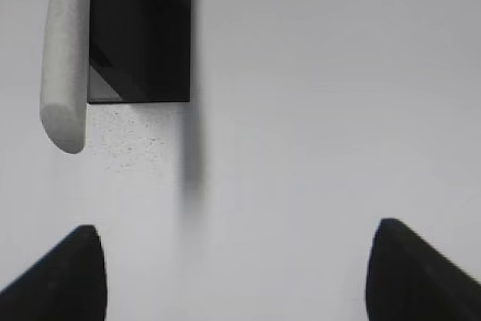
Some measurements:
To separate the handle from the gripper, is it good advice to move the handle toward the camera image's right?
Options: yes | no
no
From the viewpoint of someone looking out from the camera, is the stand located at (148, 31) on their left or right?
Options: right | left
left
